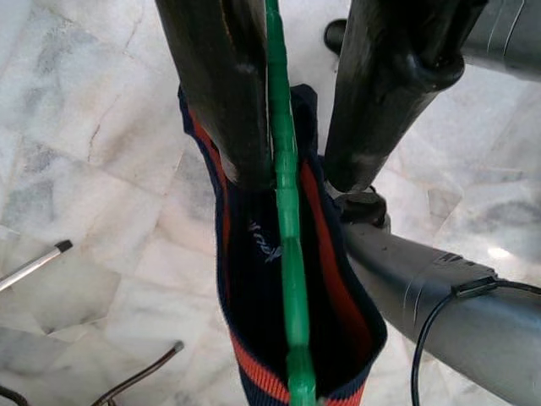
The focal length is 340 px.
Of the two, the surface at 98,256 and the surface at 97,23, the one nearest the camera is the surface at 97,23.
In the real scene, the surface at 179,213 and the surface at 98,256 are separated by 10.1 inches, point to point.
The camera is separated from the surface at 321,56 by 27.5 inches.
